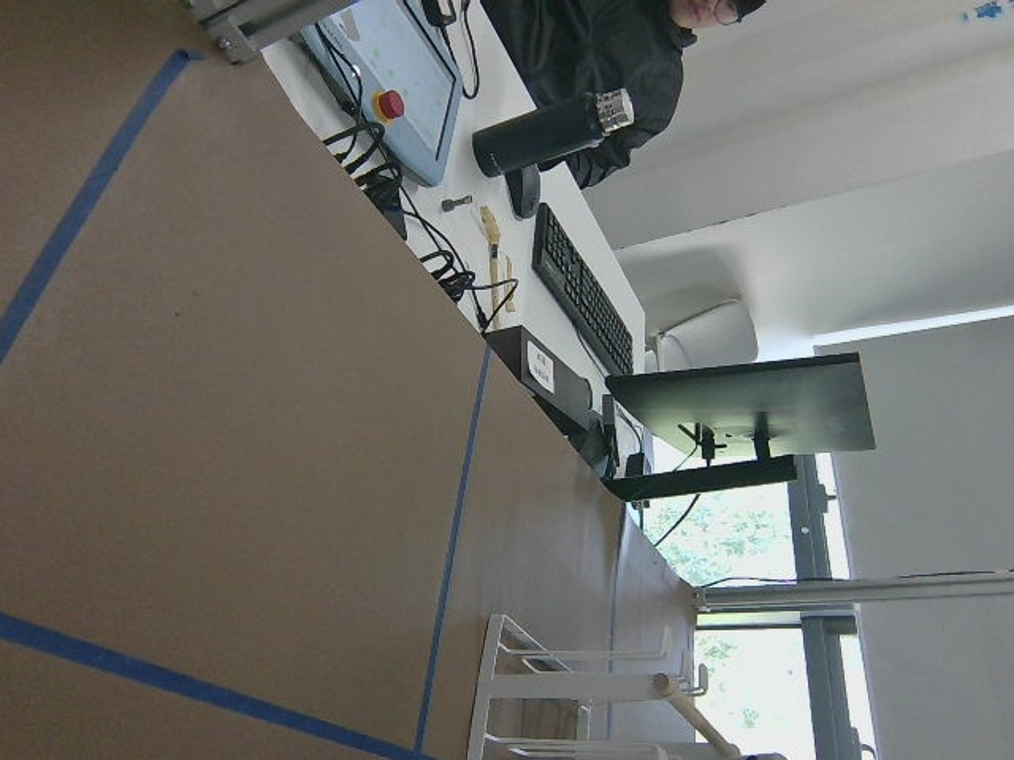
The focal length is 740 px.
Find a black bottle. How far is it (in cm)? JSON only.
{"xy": [564, 127], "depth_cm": 101.3}
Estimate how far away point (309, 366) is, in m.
0.527
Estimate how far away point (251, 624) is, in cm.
44.2
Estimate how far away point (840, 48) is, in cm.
217.6
